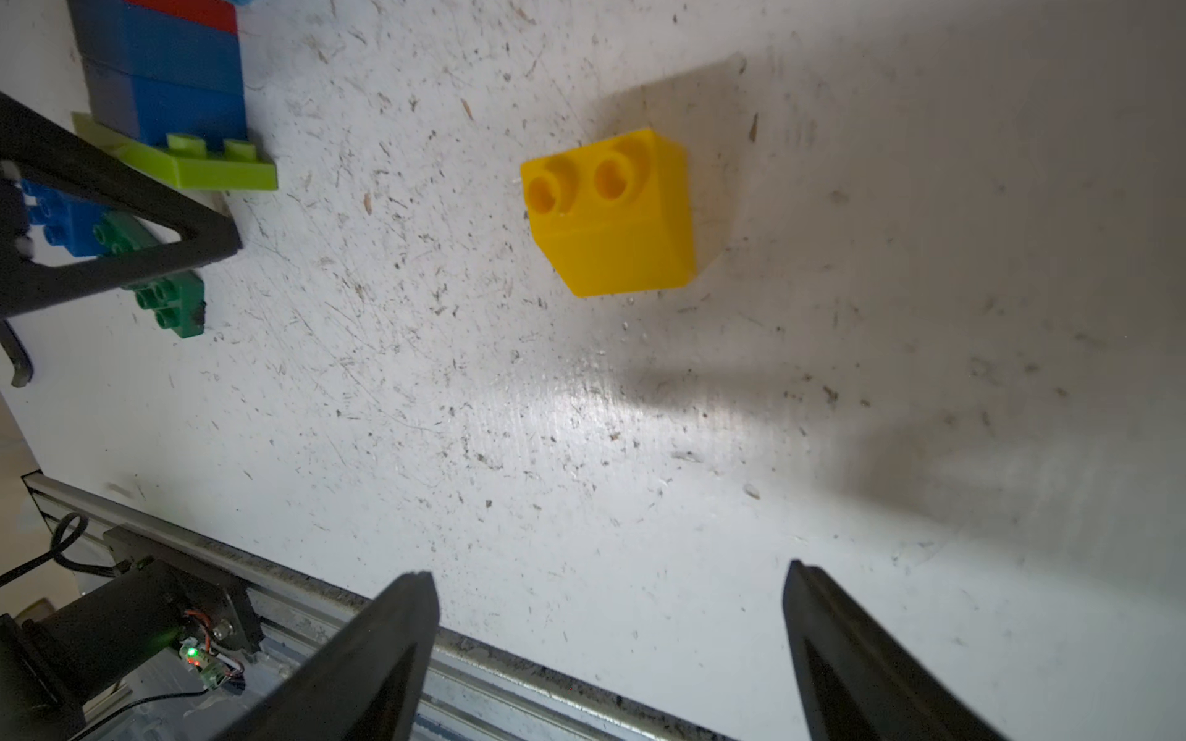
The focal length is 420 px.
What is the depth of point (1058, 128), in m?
0.082
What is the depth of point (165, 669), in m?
0.332
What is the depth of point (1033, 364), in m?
0.093
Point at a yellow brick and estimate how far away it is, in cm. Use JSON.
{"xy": [603, 194], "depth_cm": 8.7}
